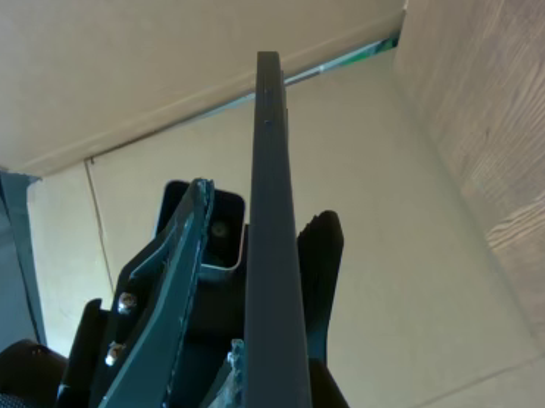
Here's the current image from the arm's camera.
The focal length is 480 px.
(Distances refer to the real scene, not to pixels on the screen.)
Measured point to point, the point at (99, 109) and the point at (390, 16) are 558 mm apart.
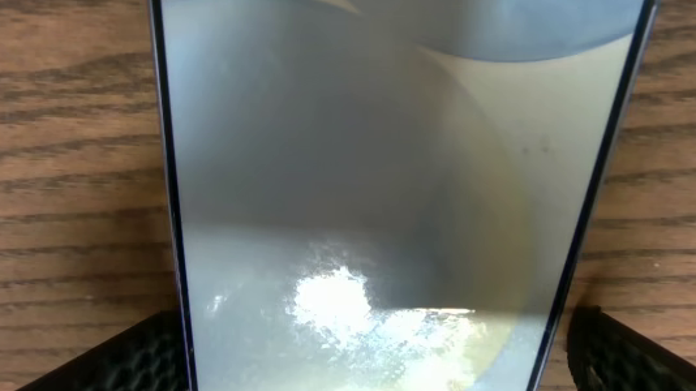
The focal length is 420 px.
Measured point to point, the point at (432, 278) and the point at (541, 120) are 37 mm apart.
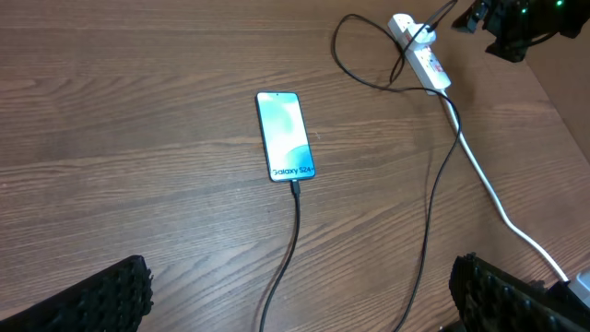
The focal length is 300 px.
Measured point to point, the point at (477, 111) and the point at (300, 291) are 592 mm apart.
